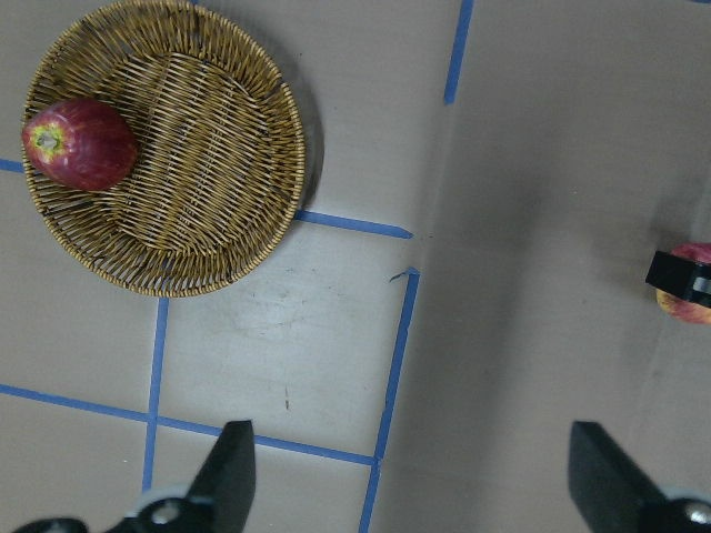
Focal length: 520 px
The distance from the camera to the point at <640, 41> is 0.44 metres.
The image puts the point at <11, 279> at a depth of 0.52 metres.
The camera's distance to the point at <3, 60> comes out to 0.48 metres.
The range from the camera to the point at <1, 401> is 0.54 metres.
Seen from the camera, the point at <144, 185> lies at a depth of 0.48 metres.
